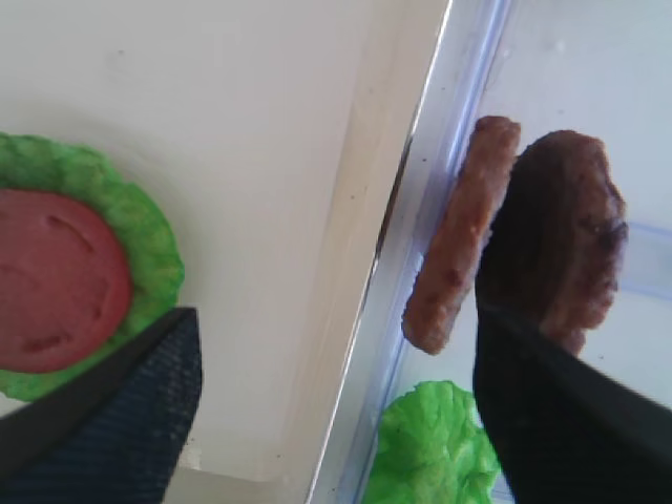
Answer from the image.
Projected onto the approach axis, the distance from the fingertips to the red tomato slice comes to 0.090 m.
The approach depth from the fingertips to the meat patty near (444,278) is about 0.033 m.
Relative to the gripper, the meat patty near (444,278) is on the right.
